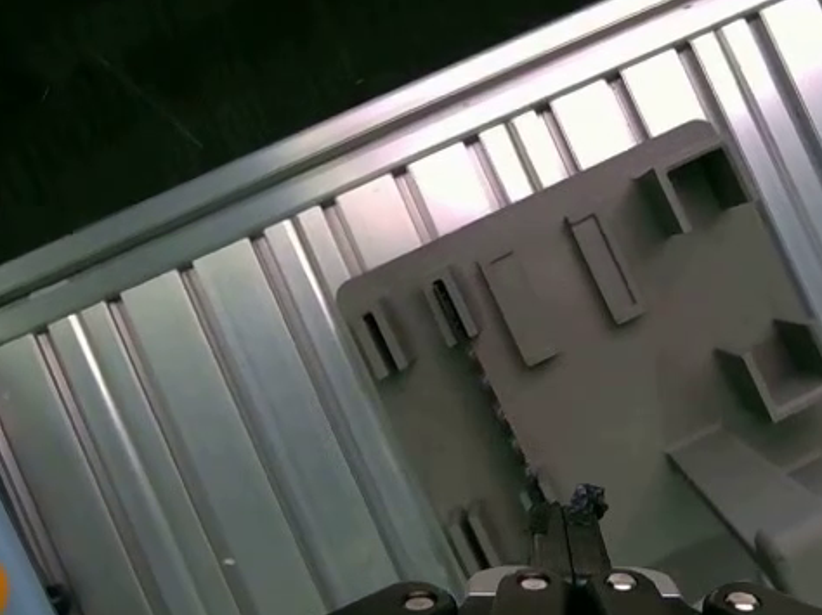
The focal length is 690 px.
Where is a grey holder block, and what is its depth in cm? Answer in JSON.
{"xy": [803, 537], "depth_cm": 20.5}
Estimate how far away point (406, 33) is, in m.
1.138
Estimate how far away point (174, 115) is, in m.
1.130
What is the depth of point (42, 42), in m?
1.128
